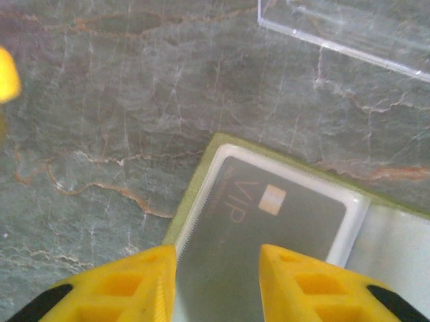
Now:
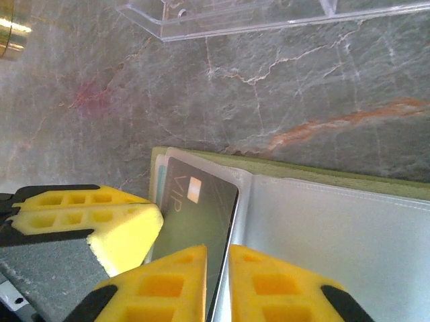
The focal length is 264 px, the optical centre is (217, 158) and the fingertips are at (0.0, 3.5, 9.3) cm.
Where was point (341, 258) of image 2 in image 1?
out of view
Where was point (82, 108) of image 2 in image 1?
[79, 39]
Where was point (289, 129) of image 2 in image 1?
[399, 166]
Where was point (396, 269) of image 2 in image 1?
out of view
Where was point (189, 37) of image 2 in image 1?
[298, 35]
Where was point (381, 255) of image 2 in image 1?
out of view
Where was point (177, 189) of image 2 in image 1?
[238, 195]
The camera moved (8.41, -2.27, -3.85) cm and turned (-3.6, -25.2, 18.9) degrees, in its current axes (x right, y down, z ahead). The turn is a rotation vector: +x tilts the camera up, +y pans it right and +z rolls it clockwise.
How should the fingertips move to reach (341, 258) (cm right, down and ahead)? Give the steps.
In image 1: out of view, so can't triangulate
Depth by eye ≈ 9.1 cm
Right of the camera = (x - centre x) × depth / focal length = (341 - 217) × 9.1 / 264 = 4.3 cm
Down from the camera = (y - centre y) × depth / focal length = (258 - 158) × 9.1 / 264 = 3.4 cm
From the fingertips = (right, down, depth) - fingertips = (4.3, 3.4, 9.1) - (0.0, 3.5, 9.3) = (4.3, -0.1, -0.2) cm
If I closed now, would that point be between the fingertips? maybe
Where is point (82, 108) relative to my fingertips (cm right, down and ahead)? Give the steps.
In image 1: (79, 39)
Lens distortion: small
Without the rotation = (79, 39) rotated by (3.6, 25.2, -18.9) degrees = (174, 65)
Parallax in x = 174 - 82 = 92 px
Pixels from centre = 174 - 217 = -43 px
Depth = (focal length × move right - pixels from centre × move ahead) / parallax = (264 × 8.41 - (-43) × (-3.85)) / 92 = (2220.24 - 165.55) / 92 = 2054.69 / 92 = 22.3 cm
Right of the camera = (x - centre x) × depth / focal length = (82 - 217) × 22.3 / 264 = -11.4 cm
Down from the camera = (y - centre y) × depth / focal length = (108 - 158) × 22.3 / 264 = -4.2 cm
From the fingertips = (right, down, depth) - fingertips = (-11.4, -4.2, 22.3) - (0.0, 3.5, 9.3) = (-11.4, -7.7, 13.0) cm
If I closed now, would that point be between the fingertips? no
